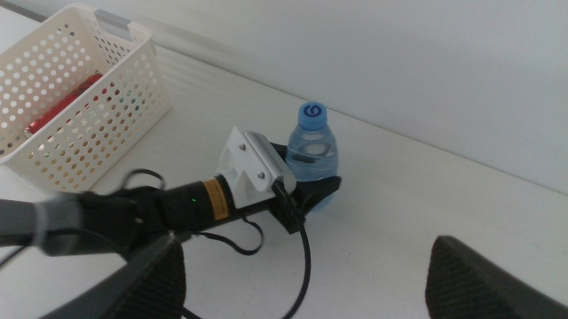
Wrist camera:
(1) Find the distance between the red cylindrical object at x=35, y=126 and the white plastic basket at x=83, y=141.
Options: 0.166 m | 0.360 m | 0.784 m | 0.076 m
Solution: 0.166 m
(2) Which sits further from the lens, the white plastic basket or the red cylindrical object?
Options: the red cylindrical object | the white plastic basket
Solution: the red cylindrical object
